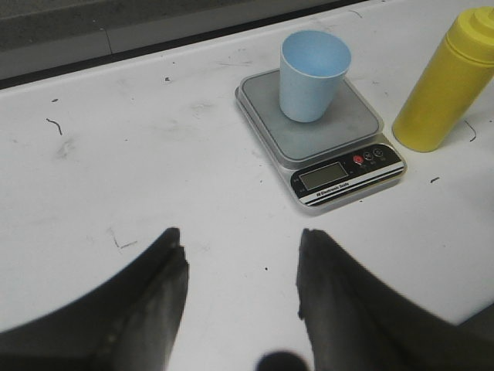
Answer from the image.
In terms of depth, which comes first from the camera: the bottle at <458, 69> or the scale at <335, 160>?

bottle

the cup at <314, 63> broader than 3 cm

yep

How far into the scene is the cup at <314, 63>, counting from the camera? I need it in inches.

17.2

